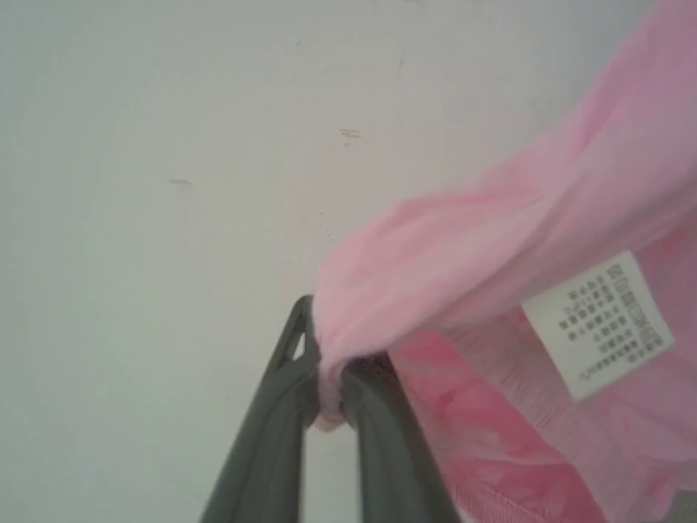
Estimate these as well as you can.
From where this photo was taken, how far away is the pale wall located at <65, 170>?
Depth: 25.8cm.

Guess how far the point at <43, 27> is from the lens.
I'd say 25.0cm.

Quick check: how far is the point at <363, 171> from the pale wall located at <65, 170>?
Straight line: 20.1cm.

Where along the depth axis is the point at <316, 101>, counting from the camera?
I'd say 28.7cm.

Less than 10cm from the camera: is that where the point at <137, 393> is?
No

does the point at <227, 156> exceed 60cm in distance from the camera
No

